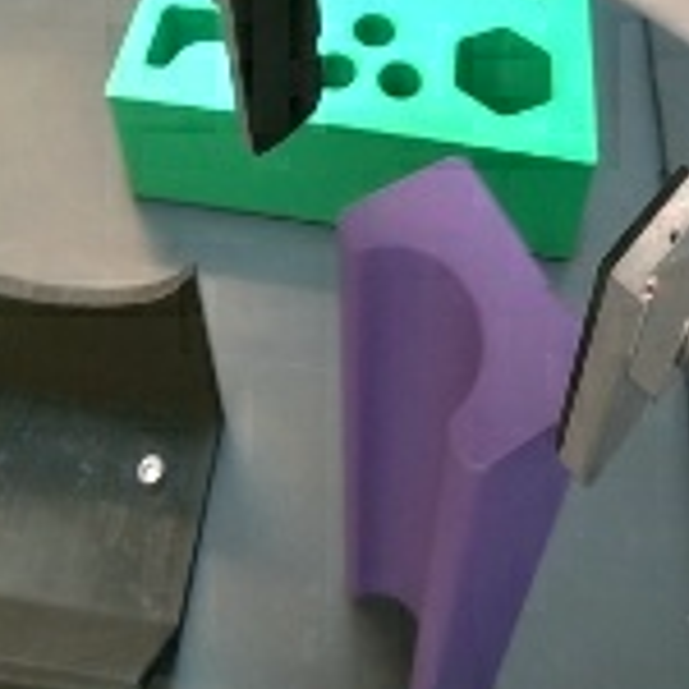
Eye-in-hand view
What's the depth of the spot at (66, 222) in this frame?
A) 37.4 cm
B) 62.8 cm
A
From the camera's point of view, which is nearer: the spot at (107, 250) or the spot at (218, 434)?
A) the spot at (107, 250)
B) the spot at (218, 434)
B
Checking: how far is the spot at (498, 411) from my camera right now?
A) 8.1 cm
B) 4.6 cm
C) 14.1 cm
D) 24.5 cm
C
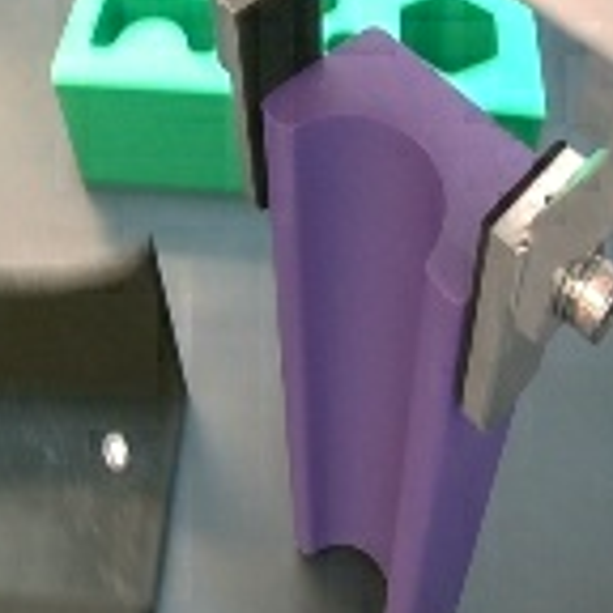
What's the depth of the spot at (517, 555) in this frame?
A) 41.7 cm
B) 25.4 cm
B
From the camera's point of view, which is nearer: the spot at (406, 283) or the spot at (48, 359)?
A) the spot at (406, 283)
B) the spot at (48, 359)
A
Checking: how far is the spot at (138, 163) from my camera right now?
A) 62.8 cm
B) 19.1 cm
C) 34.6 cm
C
